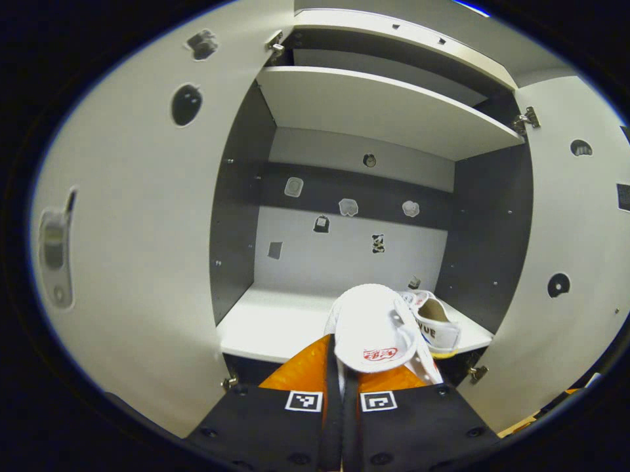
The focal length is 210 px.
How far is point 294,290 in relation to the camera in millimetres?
462

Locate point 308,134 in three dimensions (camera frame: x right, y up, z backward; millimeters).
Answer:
(-22, 259, -423)

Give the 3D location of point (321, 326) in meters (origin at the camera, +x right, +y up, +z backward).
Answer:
(0.006, -0.166, -0.310)

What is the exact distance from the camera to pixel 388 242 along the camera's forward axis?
0.482m

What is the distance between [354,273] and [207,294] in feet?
1.220

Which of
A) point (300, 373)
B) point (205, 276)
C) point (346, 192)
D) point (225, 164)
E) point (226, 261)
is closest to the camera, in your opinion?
point (300, 373)

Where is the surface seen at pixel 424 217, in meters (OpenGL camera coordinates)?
(0.268, 0.052, -0.466)

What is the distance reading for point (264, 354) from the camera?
0.220 metres

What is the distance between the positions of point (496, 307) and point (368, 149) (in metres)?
0.464

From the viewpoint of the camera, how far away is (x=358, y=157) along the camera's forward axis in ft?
1.430

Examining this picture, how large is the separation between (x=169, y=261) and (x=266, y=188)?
35.4cm

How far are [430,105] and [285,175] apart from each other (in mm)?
333

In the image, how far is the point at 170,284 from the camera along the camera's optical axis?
0.131m

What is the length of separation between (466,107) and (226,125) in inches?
13.21

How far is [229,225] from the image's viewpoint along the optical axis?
294 mm

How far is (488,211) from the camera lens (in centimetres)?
31.7

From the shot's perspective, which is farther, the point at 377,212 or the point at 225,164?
the point at 377,212

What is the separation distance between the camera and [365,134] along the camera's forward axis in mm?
409

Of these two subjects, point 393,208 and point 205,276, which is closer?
point 205,276

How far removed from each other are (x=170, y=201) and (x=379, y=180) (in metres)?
0.425

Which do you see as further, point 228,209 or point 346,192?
point 346,192

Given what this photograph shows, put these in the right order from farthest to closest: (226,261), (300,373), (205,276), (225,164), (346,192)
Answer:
(346,192) > (226,261) > (225,164) > (205,276) > (300,373)

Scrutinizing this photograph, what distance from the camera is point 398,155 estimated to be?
1.412 feet
